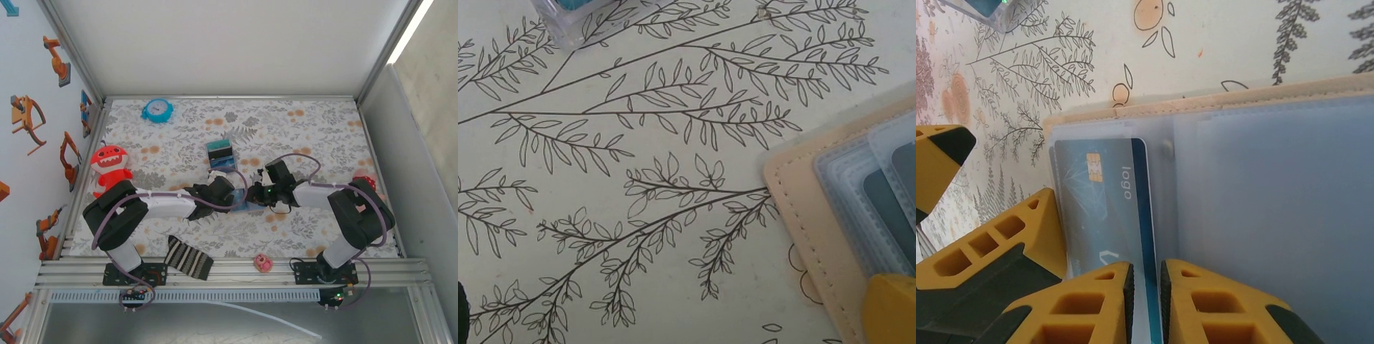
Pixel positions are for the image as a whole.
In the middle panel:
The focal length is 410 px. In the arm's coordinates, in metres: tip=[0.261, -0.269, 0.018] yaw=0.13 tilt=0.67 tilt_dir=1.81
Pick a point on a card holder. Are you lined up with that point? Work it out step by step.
Card holder: pixel (810, 208)
Where the gripper would land if lowered straight down: (667, 292)
Offset right in the picture ≈ 0.037 m
Offset up in the picture ≈ 0.020 m
Picture right, in the arm's axes = (cos(yaw), sin(yaw)) = (cos(0.13), sin(0.13)) = (0.992, 0.130)
Picture up, in the arm's axes = (-sin(yaw), cos(yaw)) = (-0.130, 0.992)
Move = offset right · picture right + offset up · picture up = 0.037 · (0.992, 0.130) + 0.020 · (-0.130, 0.992) = (0.034, 0.025) m
Goal = tip + move = (0.261, -0.269) + (0.034, 0.025) = (0.295, -0.244) m
Distance to move = √(0.034² + 0.025²) = 0.042 m
Lined up (within 0.02 m)? 0.042 ≥ 0.02, so no
